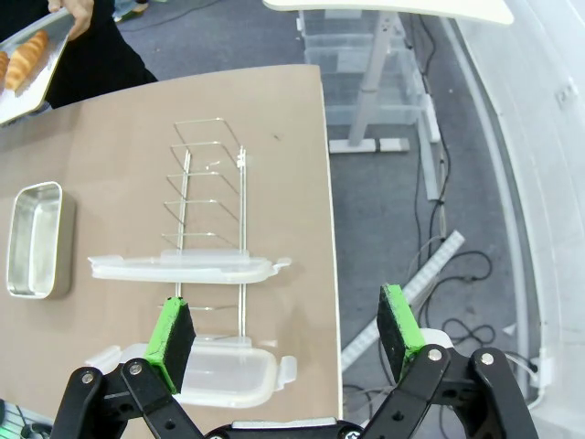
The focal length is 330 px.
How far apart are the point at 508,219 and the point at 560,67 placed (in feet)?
2.515

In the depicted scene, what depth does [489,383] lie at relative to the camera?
0.243 feet

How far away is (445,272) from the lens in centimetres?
138.6

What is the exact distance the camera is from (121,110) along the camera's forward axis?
0.539m

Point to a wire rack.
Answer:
[206,191]

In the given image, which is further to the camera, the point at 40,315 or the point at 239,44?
the point at 239,44

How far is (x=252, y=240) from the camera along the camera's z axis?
46.1 centimetres

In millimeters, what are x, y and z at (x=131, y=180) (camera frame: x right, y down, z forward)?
(-268, -72, 491)

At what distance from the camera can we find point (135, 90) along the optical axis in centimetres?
55.3

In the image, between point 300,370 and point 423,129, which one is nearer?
point 300,370

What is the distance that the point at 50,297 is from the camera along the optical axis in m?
0.413

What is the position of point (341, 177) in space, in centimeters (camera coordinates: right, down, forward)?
(21.0, -21.9, 152.2)

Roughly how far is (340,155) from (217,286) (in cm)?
123.7

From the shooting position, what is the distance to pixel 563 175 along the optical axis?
0.979 metres

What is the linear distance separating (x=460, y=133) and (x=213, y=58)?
4.828 feet

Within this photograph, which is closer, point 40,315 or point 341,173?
point 40,315

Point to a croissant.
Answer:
(26, 56)

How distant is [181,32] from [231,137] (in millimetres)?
1871

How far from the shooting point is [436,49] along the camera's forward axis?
1780 millimetres
